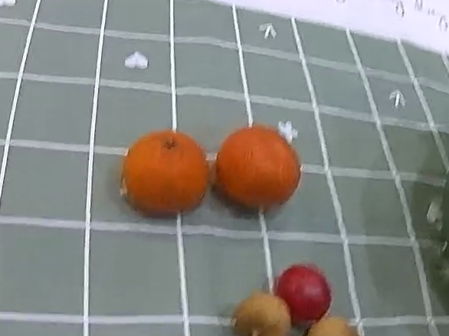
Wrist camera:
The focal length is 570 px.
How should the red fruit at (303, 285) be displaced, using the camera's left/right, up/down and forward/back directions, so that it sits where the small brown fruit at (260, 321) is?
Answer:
2.0 centimeters to the left; 1.5 centimeters down; 1.7 centimeters back
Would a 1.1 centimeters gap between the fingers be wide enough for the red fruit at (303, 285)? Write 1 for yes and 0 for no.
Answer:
0
